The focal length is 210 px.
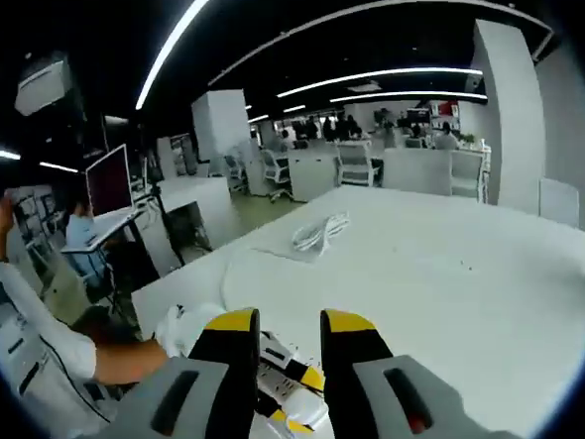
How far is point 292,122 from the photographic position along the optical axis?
16.103 ft

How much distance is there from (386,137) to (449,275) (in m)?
4.542

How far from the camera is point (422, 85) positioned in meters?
3.294

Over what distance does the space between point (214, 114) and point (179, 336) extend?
4817 mm

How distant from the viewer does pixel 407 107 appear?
3.825 metres

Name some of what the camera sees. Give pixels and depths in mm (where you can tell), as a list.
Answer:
- white desk (448, 282): 365 mm
- coiled white cable (321, 231)

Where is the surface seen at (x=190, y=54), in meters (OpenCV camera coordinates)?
(-1.726, -2.827, 2.443)

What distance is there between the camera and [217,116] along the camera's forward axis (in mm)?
4055

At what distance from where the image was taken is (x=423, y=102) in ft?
11.672

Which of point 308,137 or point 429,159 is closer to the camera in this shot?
point 429,159

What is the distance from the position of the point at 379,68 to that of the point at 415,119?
4.564 feet

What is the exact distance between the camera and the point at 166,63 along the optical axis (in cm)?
241.5

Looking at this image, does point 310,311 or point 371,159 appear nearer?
point 310,311

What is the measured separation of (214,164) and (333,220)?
4.362 metres

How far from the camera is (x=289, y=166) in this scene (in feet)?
10.616

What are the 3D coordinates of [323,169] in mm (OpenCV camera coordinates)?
(432, -686, 2830)

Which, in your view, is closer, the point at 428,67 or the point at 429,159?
the point at 429,159

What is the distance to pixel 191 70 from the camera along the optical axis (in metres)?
2.976
